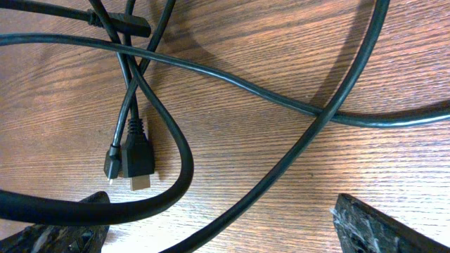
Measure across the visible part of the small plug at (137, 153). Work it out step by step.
Physical size ≈ 5.2 cm
Edge pixels: (136, 119), (139, 189)
Apparent size = √((139 − 136)² + (189 − 119)²) = 70 px
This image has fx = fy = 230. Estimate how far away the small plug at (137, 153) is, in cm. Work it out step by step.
Distance = focal length × physical size / apparent size = 230 × 5.2 / 70 = 17.1 cm
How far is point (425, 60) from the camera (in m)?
0.107
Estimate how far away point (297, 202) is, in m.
0.132
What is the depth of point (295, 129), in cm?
13.2
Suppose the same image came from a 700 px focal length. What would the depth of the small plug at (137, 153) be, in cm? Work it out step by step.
Distance = focal length × physical size / apparent size = 700 × 5.2 / 70 = 52.0 cm
